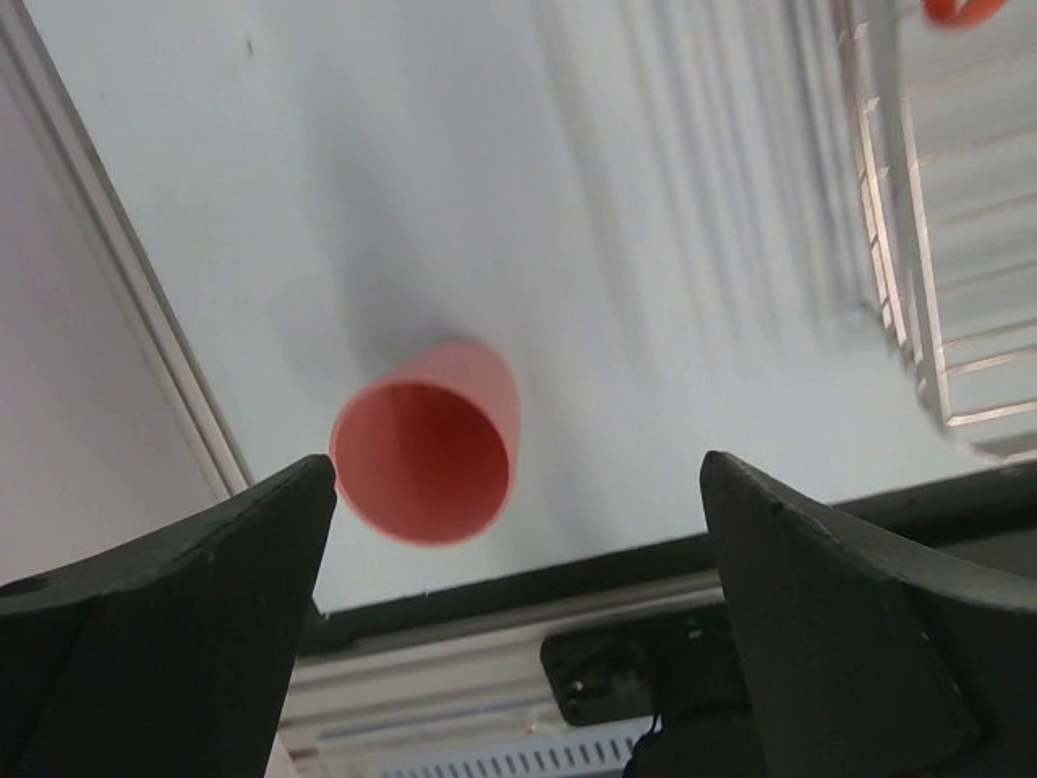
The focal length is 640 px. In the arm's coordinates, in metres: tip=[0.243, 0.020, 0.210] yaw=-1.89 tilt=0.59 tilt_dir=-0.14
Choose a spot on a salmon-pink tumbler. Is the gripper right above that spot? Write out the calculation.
Salmon-pink tumbler: pixel (426, 441)
Where the gripper would land: (566, 317)
Gap right in the picture ≈ -0.068 m
Gap up in the picture ≈ -0.057 m
Picture right, in the arm's axes = (cos(yaw), sin(yaw)) = (cos(-1.89), sin(-1.89)) = (-0.314, -0.949)
Picture up, in the arm's axes = (-sin(yaw), cos(yaw)) = (0.949, -0.314)
Move = gap right × picture right + gap up × picture up = -0.068 × (-0.314, -0.949) + (-0.057) × (0.949, -0.314) = (-0.033, 0.082) m
Goal = tip + move = (0.243, 0.020) + (-0.033, 0.082) = (0.210, 0.102) m
Length of the move = √((-0.033)² + 0.082²) = 0.088 m
Lined up (within 0.02 m)? 0.088 ≥ 0.02, so no
